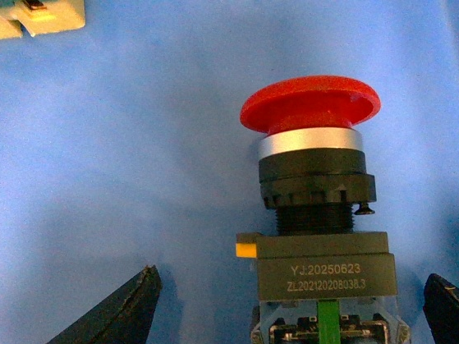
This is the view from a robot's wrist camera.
- Find a button and give the pixel.
- (318, 245)
